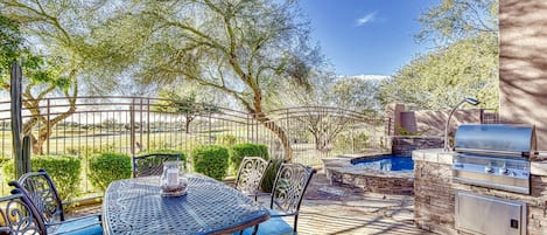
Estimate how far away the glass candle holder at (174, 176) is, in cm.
236.1
